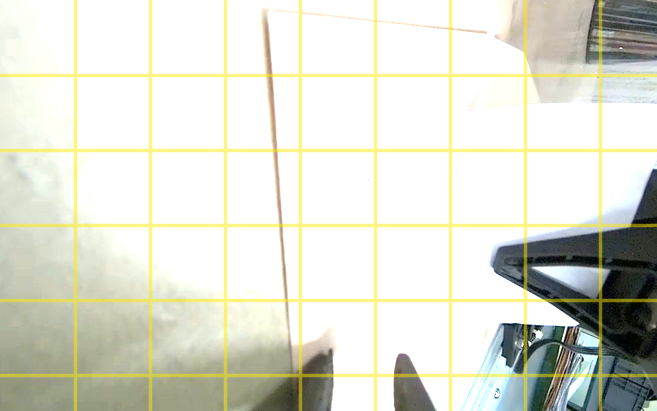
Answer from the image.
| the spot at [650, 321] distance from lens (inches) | 5.6 |
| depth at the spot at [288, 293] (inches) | 3.3 |
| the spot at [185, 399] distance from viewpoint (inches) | 2.8 |
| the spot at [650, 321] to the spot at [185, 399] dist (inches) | 7.6 |
